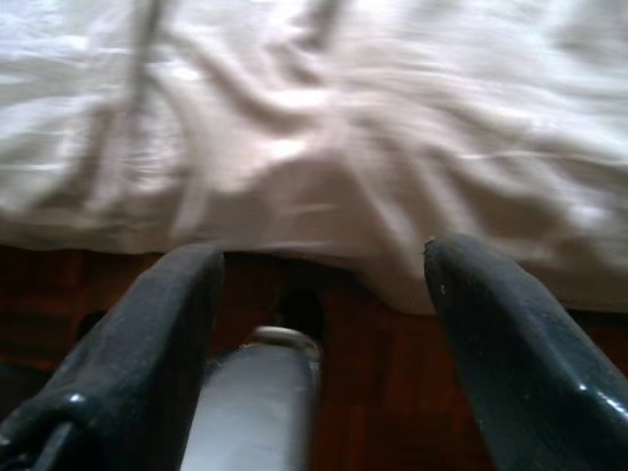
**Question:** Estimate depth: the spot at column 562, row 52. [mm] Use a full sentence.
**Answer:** In camera coordinates, the spot at column 562, row 52 has a depth of 223 millimeters.

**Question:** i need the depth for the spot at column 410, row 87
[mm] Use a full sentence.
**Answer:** The spot at column 410, row 87 is at a depth of 230 millimeters.

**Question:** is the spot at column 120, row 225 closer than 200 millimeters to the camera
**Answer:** No.

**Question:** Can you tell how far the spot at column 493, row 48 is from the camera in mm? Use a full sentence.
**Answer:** The camera sees the spot at column 493, row 48 at a depth of 227 millimeters.

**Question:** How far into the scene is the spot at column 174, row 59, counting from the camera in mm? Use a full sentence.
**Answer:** The spot at column 174, row 59 is at a depth of 241 millimeters.

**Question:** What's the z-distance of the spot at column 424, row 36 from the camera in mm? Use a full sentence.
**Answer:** The depth of the spot at column 424, row 36 is 230 millimeters.

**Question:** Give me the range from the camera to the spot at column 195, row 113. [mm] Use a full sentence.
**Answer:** The distance from the camera to the spot at column 195, row 113 comes out to 240 millimeters.

